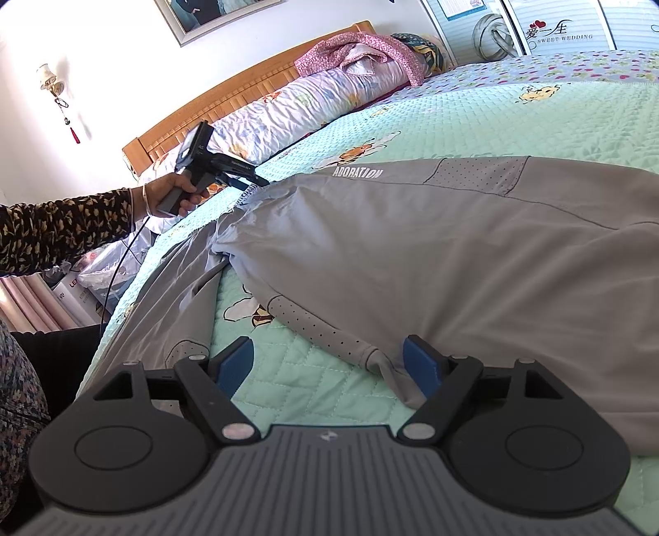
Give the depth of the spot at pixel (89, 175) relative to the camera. 142.6 cm
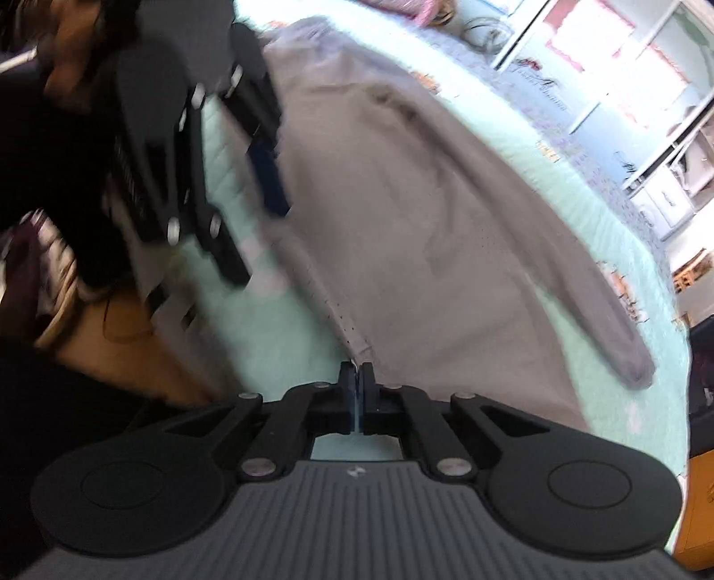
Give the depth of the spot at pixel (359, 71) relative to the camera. 40.1 cm
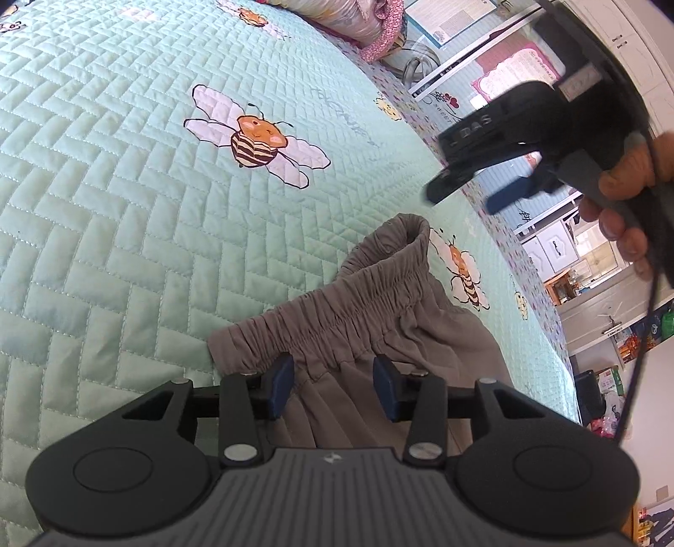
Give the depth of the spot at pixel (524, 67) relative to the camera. 149.4 cm
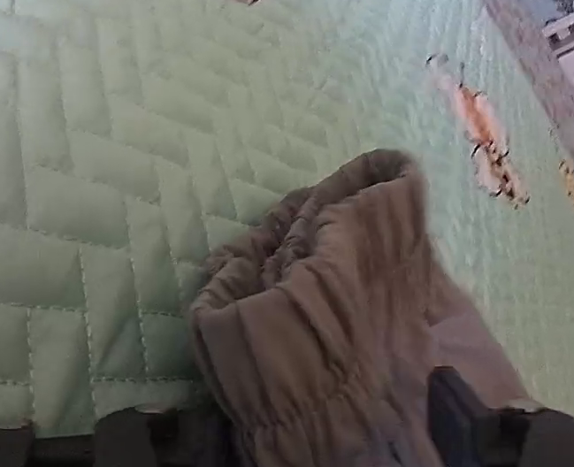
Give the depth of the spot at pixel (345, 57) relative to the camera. 36.7 cm
